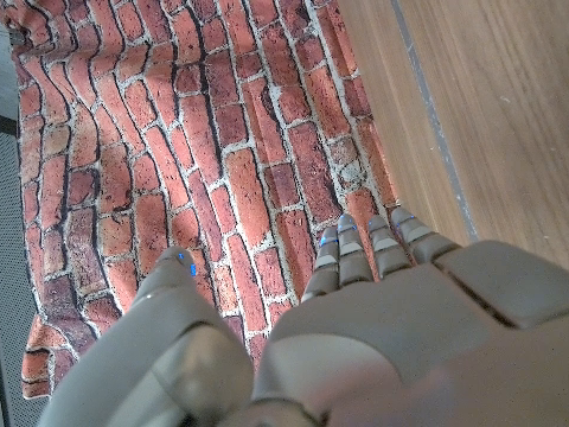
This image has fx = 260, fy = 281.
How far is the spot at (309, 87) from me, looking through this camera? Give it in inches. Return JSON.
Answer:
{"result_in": 22.8}
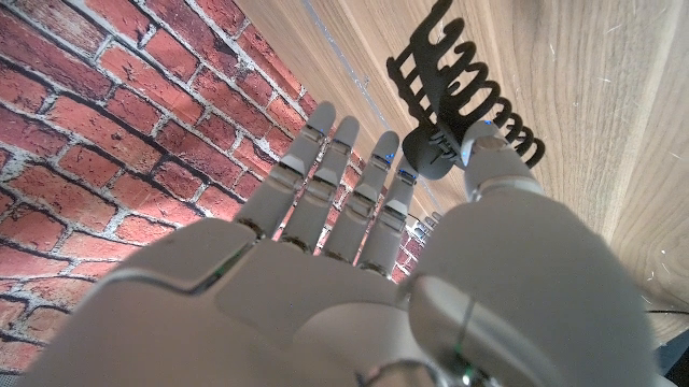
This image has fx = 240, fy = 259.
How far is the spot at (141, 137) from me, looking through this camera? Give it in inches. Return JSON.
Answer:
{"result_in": 20.7}
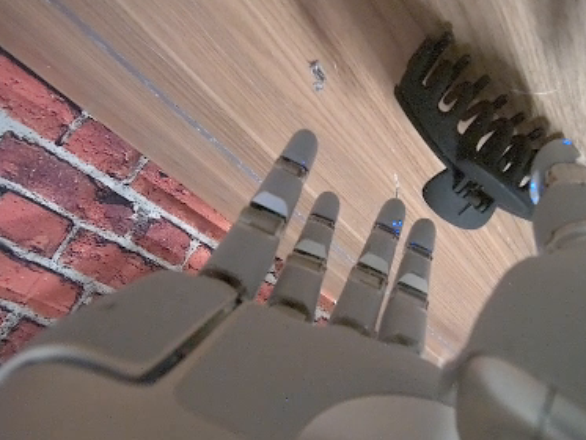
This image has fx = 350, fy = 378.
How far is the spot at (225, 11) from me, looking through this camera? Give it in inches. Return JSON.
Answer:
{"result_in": 9.1}
